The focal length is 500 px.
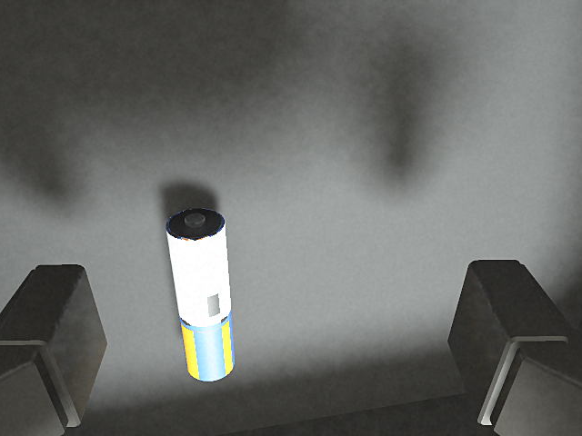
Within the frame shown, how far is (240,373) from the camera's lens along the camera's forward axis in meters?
0.16

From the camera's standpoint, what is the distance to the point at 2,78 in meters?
0.10

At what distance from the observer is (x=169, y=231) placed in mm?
117

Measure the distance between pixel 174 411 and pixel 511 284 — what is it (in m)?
0.12

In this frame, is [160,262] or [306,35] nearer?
[306,35]

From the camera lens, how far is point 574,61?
11.5 cm

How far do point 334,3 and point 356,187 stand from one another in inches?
1.75

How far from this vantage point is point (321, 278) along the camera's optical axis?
14.3 centimetres

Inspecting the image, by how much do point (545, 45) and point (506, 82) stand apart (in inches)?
0.40

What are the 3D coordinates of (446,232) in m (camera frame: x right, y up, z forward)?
(0.042, -0.004, 0.138)

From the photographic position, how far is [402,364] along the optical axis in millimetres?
166

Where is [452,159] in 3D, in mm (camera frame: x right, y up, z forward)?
(40, 15, 126)

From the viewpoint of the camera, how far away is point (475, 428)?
166mm

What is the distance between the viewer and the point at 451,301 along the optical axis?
0.15 m

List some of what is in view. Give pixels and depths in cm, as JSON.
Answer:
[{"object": "bin", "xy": [301, 176], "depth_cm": 12.4}, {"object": "battery", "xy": [202, 291], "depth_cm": 12.3}]

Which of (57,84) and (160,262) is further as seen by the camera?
(160,262)

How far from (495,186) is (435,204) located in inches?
0.61
